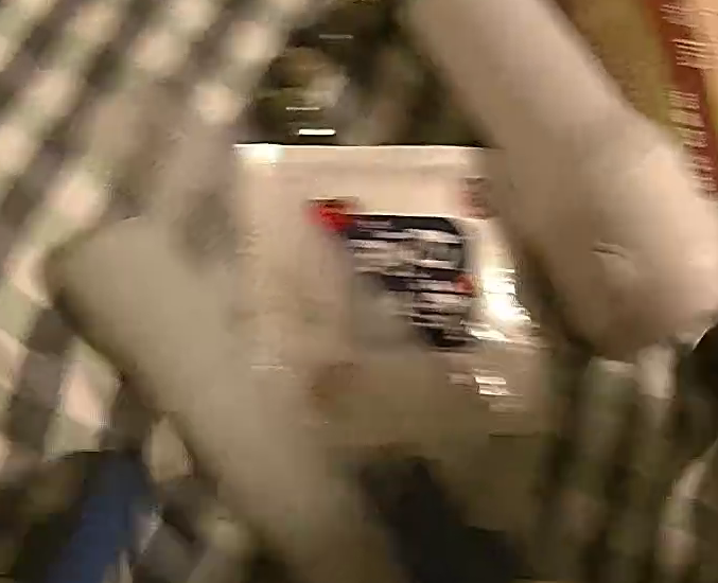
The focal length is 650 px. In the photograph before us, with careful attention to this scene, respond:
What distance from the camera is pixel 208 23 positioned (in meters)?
0.14

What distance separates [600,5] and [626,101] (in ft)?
0.08

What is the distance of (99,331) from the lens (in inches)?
4.30

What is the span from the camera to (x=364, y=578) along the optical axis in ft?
0.36

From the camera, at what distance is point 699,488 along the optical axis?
147 millimetres

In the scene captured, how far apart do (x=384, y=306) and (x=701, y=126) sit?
9.4cm

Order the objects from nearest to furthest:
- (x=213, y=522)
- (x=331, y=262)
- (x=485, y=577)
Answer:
(x=485, y=577) → (x=213, y=522) → (x=331, y=262)

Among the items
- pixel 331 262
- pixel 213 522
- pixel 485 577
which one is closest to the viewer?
pixel 485 577

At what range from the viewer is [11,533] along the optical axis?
0.09 meters

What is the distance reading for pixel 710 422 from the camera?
0.507 feet

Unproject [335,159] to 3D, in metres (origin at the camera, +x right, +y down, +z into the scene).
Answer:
(-0.005, -0.028, 0.139)

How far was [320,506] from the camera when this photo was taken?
0.11 metres

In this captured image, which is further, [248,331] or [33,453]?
[248,331]

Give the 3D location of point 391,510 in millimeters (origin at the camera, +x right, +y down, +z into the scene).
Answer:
(6, 37, 107)

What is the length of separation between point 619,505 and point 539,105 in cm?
8.9

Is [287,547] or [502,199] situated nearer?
[287,547]

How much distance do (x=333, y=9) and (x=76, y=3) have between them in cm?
6.4

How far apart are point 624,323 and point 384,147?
0.211 ft

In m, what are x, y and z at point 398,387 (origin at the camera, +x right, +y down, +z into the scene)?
(0.008, 0.018, 0.125)

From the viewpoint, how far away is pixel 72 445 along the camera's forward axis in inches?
3.99

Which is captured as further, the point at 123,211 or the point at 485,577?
the point at 123,211

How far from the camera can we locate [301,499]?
11.1 centimetres

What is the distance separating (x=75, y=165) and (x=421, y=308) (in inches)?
2.97
